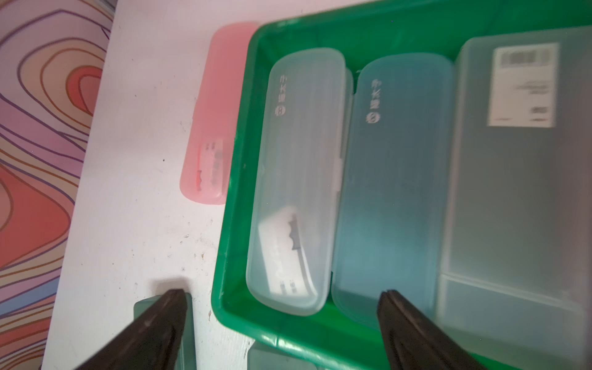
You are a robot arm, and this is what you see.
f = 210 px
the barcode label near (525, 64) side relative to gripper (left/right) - Right
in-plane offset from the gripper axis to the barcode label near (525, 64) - Right by 16.7 centimetres; up by 9.3 centimetres
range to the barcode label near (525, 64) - 14.7 centimetres
